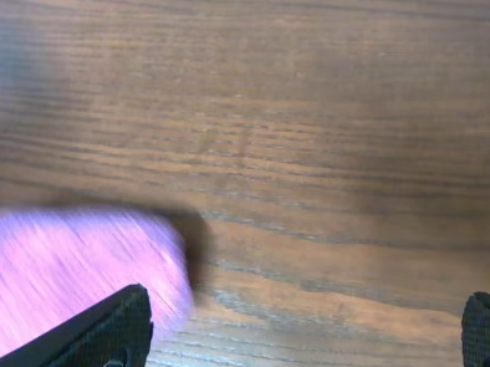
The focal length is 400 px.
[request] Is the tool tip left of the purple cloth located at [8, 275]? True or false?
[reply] false
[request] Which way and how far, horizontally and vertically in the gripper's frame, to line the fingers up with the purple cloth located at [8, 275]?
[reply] left 17.0 centimeters and down 7.6 centimeters
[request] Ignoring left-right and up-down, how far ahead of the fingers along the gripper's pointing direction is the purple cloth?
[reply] roughly 11.1 centimeters
